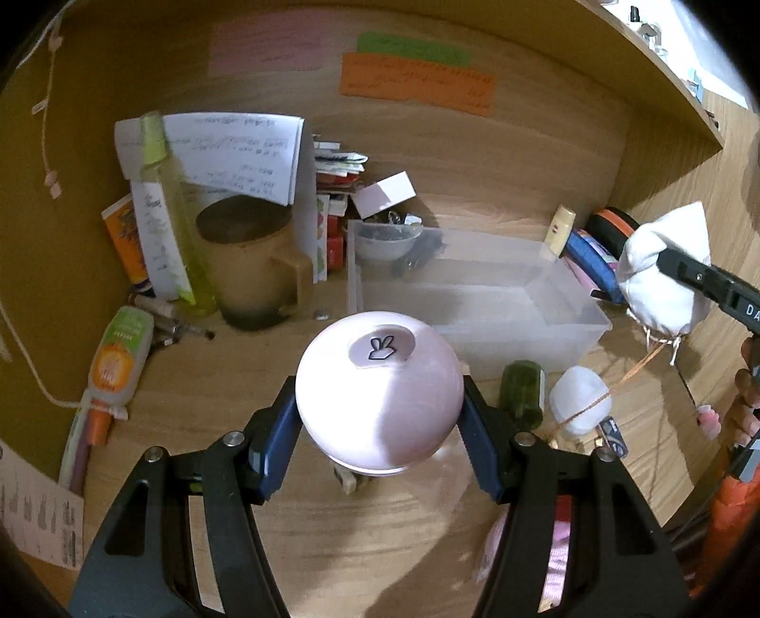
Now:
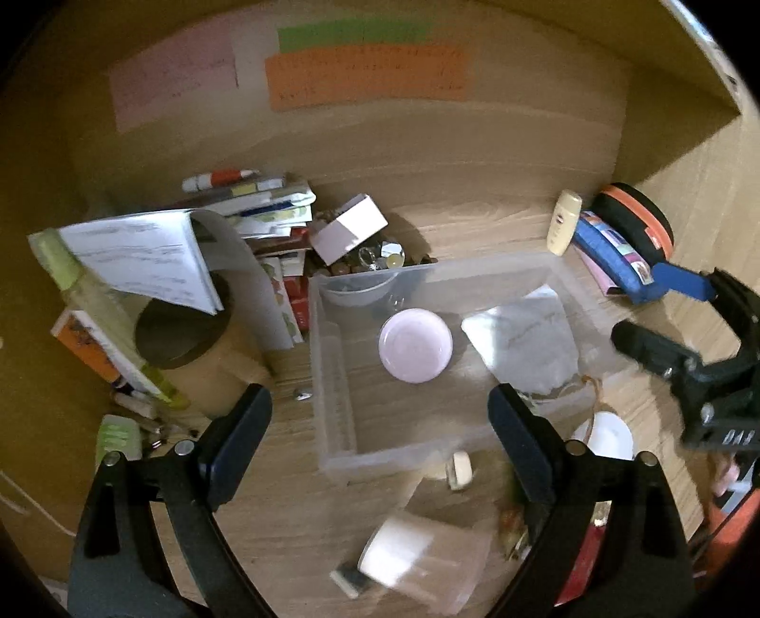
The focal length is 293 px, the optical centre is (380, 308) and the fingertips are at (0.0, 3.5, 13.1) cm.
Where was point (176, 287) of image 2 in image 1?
[261, 178]
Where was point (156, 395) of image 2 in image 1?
[183, 293]
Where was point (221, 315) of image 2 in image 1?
[287, 211]
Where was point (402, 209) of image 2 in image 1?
[425, 196]
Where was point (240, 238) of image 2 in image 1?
[313, 163]
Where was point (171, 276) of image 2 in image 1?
[262, 166]
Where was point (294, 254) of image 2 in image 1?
[341, 196]
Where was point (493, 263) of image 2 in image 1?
[496, 243]
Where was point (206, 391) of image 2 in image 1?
[247, 280]
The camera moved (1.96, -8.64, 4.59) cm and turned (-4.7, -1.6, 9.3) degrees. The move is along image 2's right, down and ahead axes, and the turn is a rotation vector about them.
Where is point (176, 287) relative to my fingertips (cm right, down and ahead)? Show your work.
Match in image 1: (261, 178)
Lens distortion: too large to triangulate
Depth ≈ 14.2 cm
Right of the camera ≈ -12.0 cm
Down from the camera ≈ -1.2 cm
From the fingertips = (right, down, depth) − fingertips = (-12.0, -1.2, 14.2) − (0.0, 3.5, 13.1) = (-12.0, -4.7, 1.1) cm
Between the fingers? no
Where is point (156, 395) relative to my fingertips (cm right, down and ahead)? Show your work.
Match in image 1: (183, 293)
Lens distortion: too large to triangulate
Depth ≈ 21.1 cm
Right of the camera ≈ -21.6 cm
Down from the camera ≈ 8.3 cm
From the fingertips = (right, down, depth) − fingertips = (-21.6, 8.3, 21.1) − (0.0, 3.5, 13.1) = (-21.6, 4.8, 8.0) cm
Between the fingers? no
